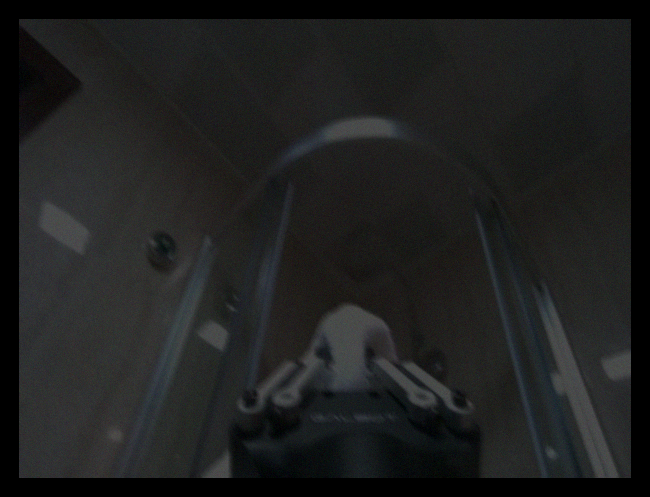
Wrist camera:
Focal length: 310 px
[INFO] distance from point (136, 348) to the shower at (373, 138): 29 inches
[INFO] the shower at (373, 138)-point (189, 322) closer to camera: the shower at (373, 138)
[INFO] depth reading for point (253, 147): 47 inches
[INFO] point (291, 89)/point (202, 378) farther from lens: point (291, 89)
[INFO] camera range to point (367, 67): 38 inches
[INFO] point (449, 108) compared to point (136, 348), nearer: point (136, 348)
